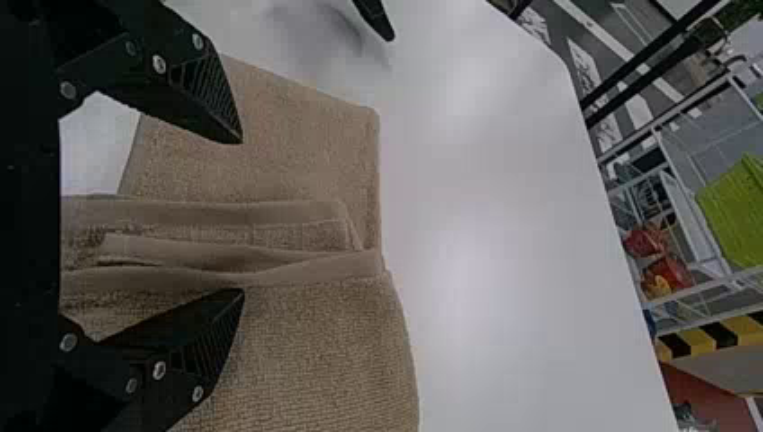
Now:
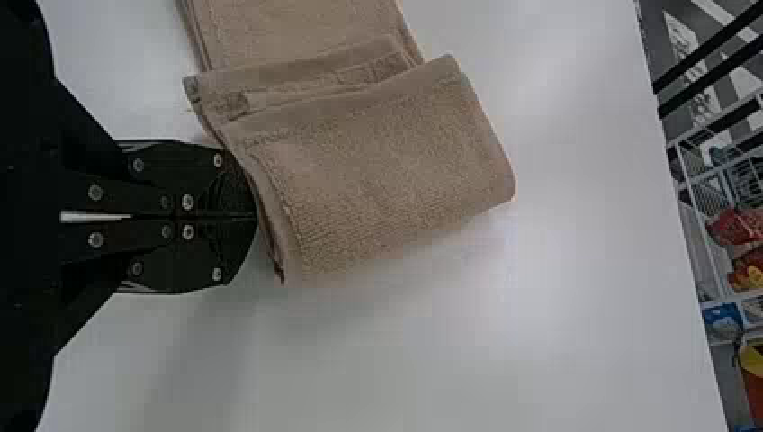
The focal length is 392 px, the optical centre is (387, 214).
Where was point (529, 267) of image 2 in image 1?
[540, 362]
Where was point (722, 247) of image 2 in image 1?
[634, 259]
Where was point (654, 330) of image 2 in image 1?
[633, 398]
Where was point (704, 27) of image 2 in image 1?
[599, 52]
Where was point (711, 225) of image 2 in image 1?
[626, 240]
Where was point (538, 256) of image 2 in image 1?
[545, 350]
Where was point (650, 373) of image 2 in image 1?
out of view
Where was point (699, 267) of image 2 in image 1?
hidden
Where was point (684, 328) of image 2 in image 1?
[652, 389]
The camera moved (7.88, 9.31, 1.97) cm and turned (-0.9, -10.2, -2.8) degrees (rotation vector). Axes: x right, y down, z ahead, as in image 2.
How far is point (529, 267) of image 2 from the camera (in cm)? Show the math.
Match in image 1: (540, 362)
Lens distortion: small
Corrected for the turn = (540, 362) rotated by (0.9, 10.2, 2.8) degrees = (618, 378)
Disparity in y = 378 - 267 = 111 px
Pixels from centre = 378 - 214 = 164 px
Depth = (focal length * move down - pixels from centre * move ahead) / disparity = (392 * 9.31 - 164 * 1.97) / 111 = (3649.52 - 323.08) / 111 = 3326.44 / 111 = 30.0 cm
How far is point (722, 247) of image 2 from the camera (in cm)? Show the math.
Match in image 1: (634, 259)
Lens distortion: small
Corrected for the turn = (634, 259) rotated by (0.9, 10.2, 2.8) degrees = (742, 274)
Disparity in y = 274 - 247 = 27 px
Pixels from centre = 274 - 214 = 60 px
Depth = (focal length * move down - pixels from centre * move ahead) / disparity = (392 * 9.31 - 60 * 1.97) / 27 = (3649.52 - 118.2) / 27 = 3531.32 / 27 = 130.8 cm
